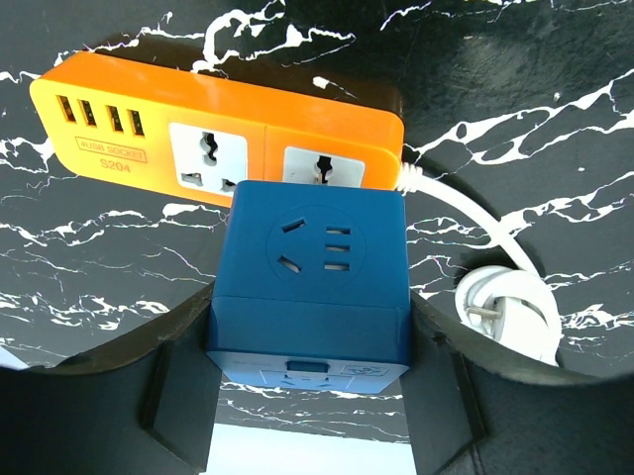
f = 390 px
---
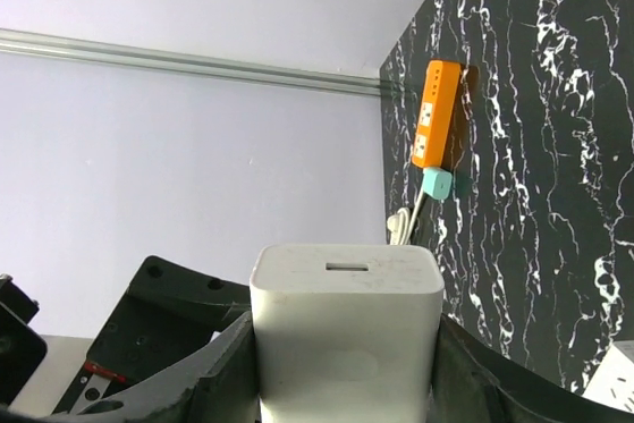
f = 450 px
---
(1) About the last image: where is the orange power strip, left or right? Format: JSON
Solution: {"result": "right"}
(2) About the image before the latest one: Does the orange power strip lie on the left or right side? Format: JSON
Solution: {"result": "left"}
